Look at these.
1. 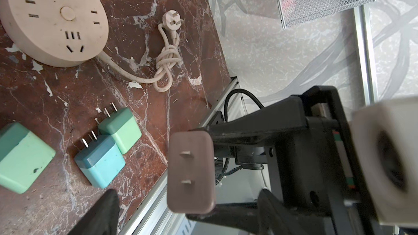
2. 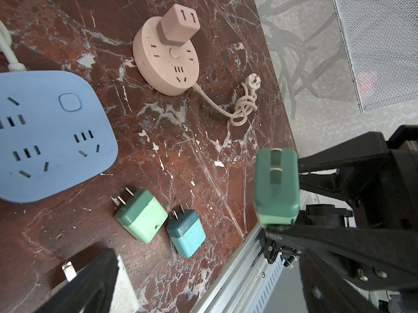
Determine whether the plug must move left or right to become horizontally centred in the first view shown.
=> right
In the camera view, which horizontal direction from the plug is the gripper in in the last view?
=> right
